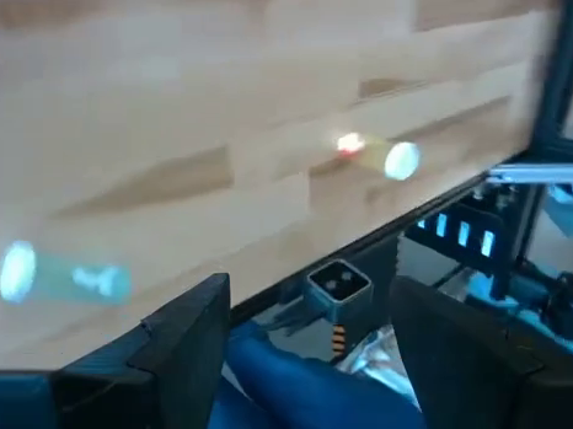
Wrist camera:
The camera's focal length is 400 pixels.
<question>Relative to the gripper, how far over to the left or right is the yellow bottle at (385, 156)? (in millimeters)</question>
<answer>Should be 63 millimeters right.</answer>
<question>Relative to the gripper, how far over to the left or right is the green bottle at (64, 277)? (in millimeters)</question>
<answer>Should be 135 millimeters left.</answer>
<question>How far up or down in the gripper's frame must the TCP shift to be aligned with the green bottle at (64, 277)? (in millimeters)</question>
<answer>You'd move 50 millimeters down.</answer>
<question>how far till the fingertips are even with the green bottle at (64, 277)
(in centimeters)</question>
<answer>10.6 centimeters.</answer>
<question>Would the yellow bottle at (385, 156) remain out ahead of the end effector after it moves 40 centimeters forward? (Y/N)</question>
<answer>N.</answer>
